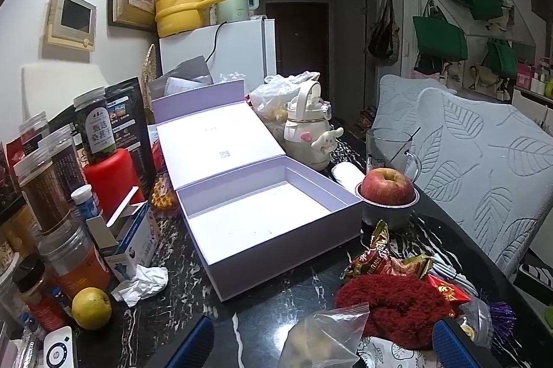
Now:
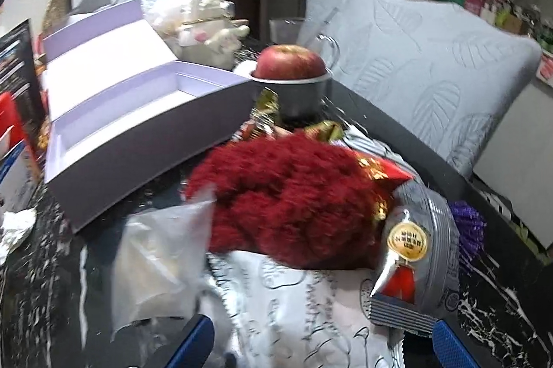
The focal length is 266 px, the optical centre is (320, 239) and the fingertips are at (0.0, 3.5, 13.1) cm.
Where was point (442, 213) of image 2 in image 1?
[485, 318]
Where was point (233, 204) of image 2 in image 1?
[374, 312]
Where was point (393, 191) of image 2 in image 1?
[458, 305]
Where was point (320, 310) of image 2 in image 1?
out of view
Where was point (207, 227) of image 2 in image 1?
[363, 326]
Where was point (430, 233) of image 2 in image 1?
[476, 331]
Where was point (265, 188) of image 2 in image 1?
[396, 308]
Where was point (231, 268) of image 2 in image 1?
[366, 345]
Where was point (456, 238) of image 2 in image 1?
[491, 333]
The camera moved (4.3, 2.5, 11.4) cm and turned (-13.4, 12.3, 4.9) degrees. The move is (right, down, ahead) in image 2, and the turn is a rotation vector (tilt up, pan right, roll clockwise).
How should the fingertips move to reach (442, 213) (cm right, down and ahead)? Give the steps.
In image 1: (485, 318)
Lens distortion: too large to triangulate
Depth by eye: about 14.2 cm
Right of the camera: about 7.1 cm
Down from the camera: about -1.5 cm
From the fingertips = (right, down, depth) - fingertips = (7.1, -1.5, 14.2) - (0.0, 3.5, 13.1) = (7.1, -5.0, 1.1) cm
Between the fingers? no
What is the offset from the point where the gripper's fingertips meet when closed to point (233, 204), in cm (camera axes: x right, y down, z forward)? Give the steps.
In image 1: (374, 312)
Lens distortion: too large to triangulate
Depth by eye: about 12.3 cm
Right of the camera: about -4.2 cm
Down from the camera: about -1.7 cm
From the fingertips = (right, down, depth) - fingertips = (-4.2, -1.7, 12.3) - (0.0, 3.5, 13.1) = (-4.2, -5.2, -0.8) cm
Between the fingers? no
